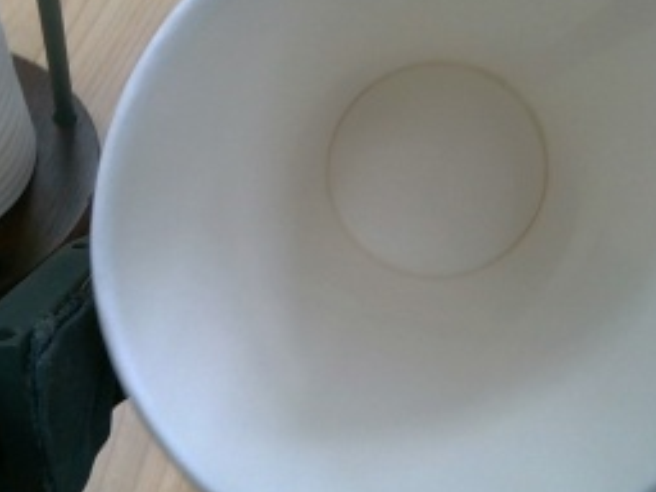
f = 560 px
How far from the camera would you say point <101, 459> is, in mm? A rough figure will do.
~168 millimetres
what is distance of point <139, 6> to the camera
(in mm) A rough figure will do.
~253 millimetres
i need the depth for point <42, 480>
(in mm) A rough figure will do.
~61 millimetres
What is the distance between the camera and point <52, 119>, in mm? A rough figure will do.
~202 millimetres
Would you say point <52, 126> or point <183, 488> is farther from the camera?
Point <52, 126>
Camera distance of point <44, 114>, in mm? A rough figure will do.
~203 millimetres
